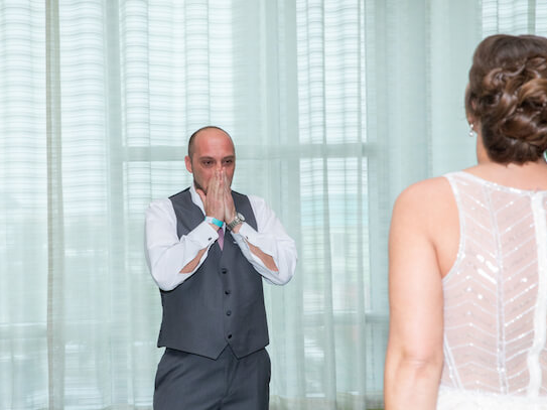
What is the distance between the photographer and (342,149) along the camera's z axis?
332cm

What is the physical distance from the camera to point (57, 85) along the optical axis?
326 cm

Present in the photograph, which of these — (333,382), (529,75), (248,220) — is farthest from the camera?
(333,382)

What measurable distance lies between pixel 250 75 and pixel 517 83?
100 inches

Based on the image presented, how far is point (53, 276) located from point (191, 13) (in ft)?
5.60

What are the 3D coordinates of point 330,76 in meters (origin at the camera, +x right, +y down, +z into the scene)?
(0.34, -0.75, 3.33)

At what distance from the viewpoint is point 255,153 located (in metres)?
3.31

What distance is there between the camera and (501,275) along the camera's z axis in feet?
3.12

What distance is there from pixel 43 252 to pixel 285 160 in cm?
150

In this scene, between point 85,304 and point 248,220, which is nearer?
point 248,220

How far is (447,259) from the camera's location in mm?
954

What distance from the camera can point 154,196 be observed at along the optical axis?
3.27 meters

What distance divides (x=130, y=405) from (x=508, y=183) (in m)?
2.82

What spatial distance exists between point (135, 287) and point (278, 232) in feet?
4.58

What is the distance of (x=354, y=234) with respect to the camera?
3323 millimetres

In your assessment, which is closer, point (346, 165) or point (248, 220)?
point (248, 220)

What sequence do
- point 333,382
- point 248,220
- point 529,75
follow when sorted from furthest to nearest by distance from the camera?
1. point 333,382
2. point 248,220
3. point 529,75

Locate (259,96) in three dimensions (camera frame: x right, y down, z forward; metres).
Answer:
(-0.08, -0.64, 3.32)

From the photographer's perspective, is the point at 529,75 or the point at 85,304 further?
the point at 85,304

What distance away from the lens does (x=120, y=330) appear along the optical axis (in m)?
3.25

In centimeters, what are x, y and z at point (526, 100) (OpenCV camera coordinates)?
(40, -17, 90)

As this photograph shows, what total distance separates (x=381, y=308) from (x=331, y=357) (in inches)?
16.4

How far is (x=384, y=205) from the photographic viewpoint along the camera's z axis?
11.0 feet
